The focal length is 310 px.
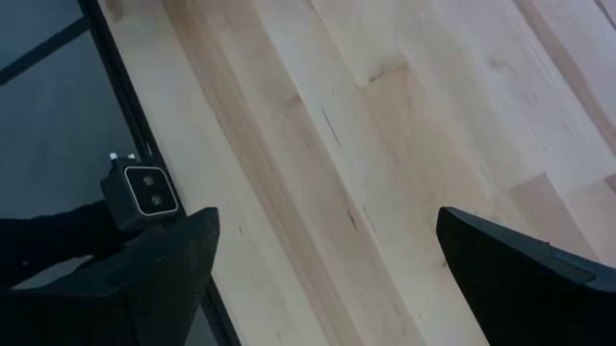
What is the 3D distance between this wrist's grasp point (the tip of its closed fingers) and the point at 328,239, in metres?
0.152

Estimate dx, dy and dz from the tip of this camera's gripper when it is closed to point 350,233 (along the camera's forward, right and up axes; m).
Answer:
(0.144, 0.025, -0.029)

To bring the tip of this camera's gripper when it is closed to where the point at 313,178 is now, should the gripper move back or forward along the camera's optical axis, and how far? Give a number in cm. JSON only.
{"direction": "forward", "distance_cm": 15.3}

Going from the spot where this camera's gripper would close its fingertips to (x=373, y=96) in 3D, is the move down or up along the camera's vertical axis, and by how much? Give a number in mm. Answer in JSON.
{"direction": "up", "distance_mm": 82}

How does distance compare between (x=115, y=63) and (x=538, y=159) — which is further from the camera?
(x=115, y=63)

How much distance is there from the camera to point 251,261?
0.269 meters

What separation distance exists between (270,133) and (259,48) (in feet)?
0.254

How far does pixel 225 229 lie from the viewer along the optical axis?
0.904 ft

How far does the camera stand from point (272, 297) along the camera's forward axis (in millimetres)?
264

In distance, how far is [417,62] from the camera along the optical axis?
24.9 cm

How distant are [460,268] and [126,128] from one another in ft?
1.024

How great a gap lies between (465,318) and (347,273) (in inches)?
3.62

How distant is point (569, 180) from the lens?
0.222 m

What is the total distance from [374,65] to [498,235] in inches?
8.02

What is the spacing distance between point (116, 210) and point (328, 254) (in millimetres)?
167

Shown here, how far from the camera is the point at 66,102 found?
0.329 metres

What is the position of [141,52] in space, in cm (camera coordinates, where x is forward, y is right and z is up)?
(30.4, -16.2, 11.9)

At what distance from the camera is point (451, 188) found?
0.783 ft

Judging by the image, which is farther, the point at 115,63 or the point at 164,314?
the point at 115,63

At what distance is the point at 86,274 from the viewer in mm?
63

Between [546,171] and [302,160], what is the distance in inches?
7.17

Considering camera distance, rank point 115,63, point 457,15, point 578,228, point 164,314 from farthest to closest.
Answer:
point 115,63 > point 457,15 > point 578,228 > point 164,314

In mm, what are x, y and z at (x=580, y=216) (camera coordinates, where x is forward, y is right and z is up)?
(220, 195, -30)

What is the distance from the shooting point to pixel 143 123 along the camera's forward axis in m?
0.298

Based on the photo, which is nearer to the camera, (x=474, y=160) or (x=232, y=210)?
(x=474, y=160)

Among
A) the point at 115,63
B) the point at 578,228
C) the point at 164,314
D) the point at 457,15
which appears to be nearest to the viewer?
the point at 164,314

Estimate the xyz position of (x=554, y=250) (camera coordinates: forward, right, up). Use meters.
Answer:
(0.074, 0.059, -0.018)
